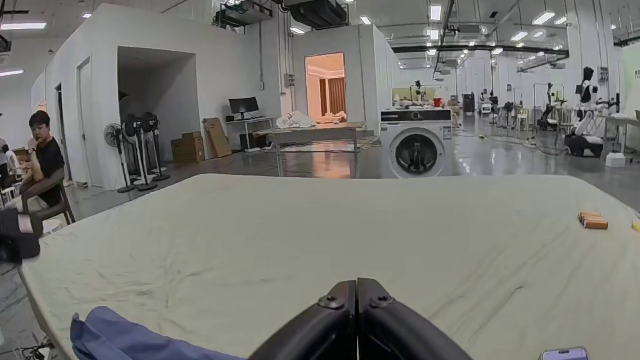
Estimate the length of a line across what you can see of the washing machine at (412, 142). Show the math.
Real size ≈ 58.8 cm
Edge pixels: (381, 143), (451, 141)
Size in pixels = √((451 - 381)² + (143 - 141)²) = 70 px
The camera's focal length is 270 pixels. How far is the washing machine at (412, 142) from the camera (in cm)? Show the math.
Distance from the camera = focal length × real size / size in pixels = 270 × 58.8 / 70 = 226.8 cm
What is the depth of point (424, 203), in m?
0.899
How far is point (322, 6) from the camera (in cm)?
566.3
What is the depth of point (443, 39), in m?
7.786
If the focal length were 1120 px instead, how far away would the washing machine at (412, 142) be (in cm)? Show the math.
Distance from the camera = focal length × real size / size in pixels = 1120 × 58.8 / 70 = 940.8 cm
